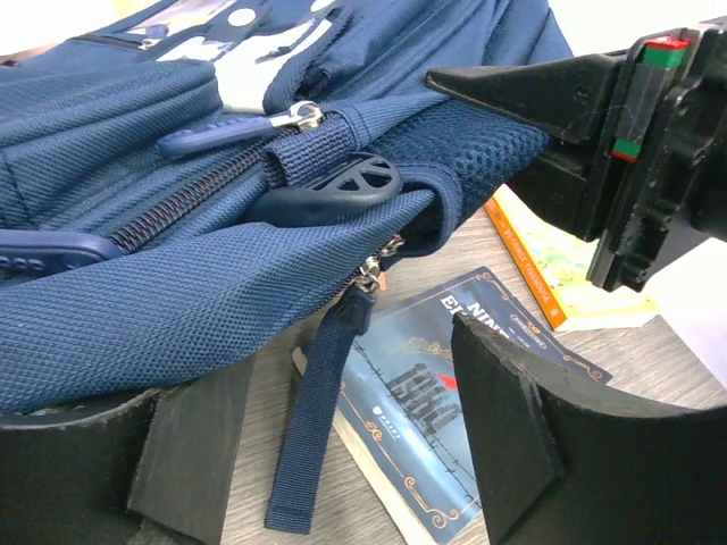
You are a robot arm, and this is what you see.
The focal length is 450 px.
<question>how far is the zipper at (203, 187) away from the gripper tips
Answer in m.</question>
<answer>0.066 m.</answer>
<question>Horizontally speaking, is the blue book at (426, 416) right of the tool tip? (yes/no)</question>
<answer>Yes.</answer>
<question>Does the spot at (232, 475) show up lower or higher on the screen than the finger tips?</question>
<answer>Lower.</answer>
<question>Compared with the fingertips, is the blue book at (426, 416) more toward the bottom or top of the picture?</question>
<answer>Bottom.</answer>
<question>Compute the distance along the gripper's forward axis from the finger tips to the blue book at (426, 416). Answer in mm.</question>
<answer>35 mm.</answer>
